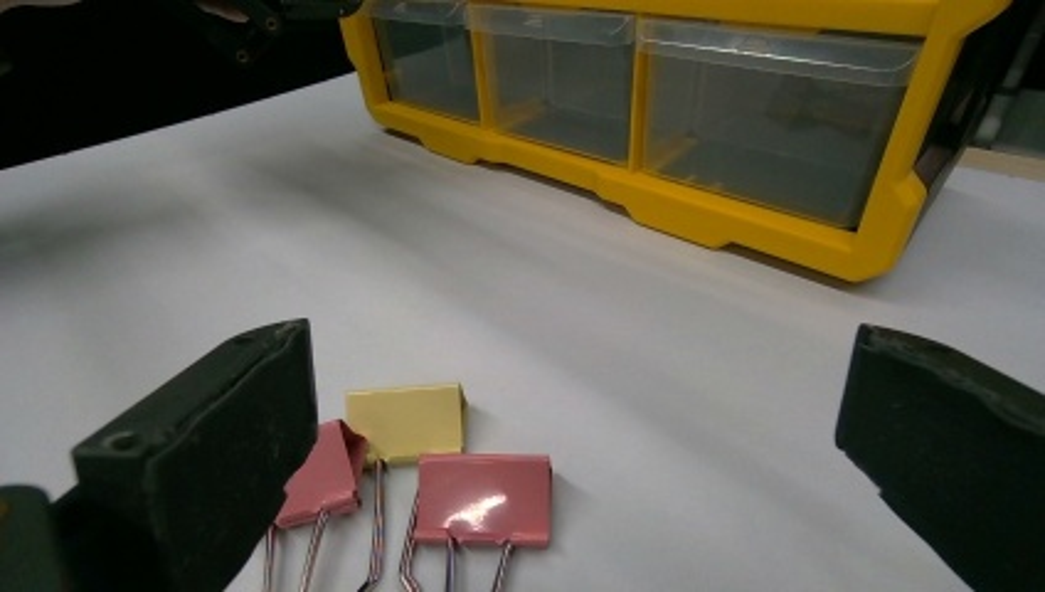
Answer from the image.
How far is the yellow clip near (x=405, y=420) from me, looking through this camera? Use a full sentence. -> Along the camera's viewing axis, the yellow clip near (x=405, y=420) is 18.9 cm out.
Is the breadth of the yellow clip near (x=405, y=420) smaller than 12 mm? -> no
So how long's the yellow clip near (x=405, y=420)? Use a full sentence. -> The object referred to as the yellow clip near (x=405, y=420) is roughly 4.0 cm long.
